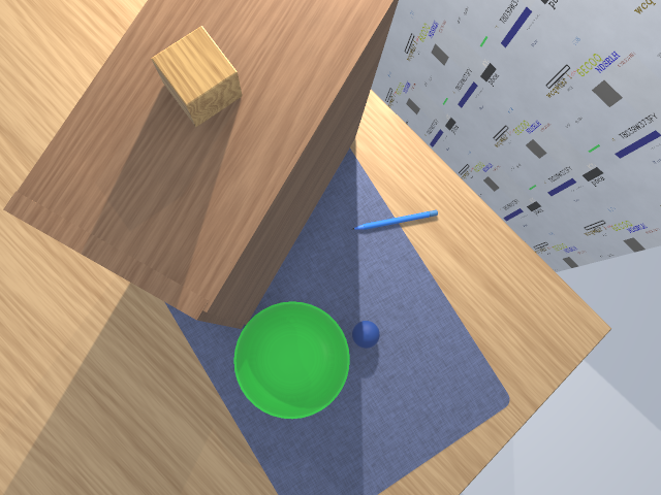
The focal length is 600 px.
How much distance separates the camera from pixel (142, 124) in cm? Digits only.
48.3
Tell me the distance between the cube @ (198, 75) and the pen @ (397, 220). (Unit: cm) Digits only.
50.2
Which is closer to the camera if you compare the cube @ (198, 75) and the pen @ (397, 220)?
cube
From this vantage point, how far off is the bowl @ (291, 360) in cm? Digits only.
86.1
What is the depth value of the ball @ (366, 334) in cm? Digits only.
83.7
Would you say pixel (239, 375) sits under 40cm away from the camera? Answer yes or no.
no
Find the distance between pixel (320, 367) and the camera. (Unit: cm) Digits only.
86.0
